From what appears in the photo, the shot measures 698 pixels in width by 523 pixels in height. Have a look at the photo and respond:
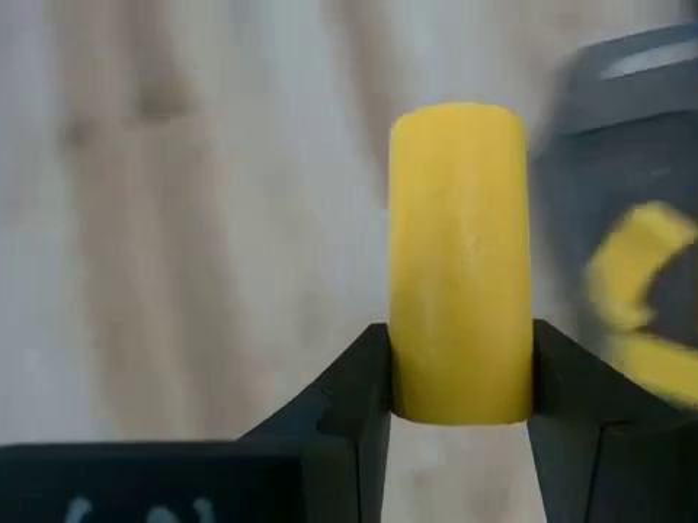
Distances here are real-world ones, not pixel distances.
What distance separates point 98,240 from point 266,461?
0.948 ft

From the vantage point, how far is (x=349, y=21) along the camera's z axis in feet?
0.98

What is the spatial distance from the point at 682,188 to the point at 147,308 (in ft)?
1.04

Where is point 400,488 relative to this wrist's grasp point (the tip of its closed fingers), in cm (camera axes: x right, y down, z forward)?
(0.5, 10.1, 13.9)

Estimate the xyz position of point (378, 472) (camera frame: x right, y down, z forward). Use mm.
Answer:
(5, 36, 79)

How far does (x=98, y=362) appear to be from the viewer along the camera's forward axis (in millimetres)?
276

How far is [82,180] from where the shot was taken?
0.30m

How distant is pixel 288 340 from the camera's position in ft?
0.88

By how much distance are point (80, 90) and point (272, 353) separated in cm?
20.2

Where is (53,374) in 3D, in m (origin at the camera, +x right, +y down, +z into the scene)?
(-0.163, 0.063, 0.277)

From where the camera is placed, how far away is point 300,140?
0.29 meters

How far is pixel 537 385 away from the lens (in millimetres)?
71

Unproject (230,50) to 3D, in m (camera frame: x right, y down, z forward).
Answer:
(-0.073, -0.132, 0.302)

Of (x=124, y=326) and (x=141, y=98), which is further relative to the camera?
(x=141, y=98)

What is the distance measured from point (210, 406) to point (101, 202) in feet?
0.45

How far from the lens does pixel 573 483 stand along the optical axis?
2.31 inches

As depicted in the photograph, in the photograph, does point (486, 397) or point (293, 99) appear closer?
point (486, 397)

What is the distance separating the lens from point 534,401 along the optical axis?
0.07 metres

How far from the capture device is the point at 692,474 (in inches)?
1.45

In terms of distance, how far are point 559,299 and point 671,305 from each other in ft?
0.21

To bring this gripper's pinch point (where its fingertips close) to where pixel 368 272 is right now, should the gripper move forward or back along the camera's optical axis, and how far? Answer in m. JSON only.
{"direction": "forward", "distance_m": 0.162}

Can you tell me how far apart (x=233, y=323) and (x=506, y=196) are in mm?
212

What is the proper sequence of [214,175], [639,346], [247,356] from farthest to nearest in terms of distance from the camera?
[214,175] > [247,356] > [639,346]

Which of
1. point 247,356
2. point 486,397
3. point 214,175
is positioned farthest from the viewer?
point 214,175

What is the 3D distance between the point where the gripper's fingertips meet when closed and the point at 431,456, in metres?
0.17

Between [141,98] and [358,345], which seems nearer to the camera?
[358,345]

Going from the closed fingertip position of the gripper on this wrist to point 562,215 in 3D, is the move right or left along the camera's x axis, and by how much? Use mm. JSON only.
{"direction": "right", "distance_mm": 101}
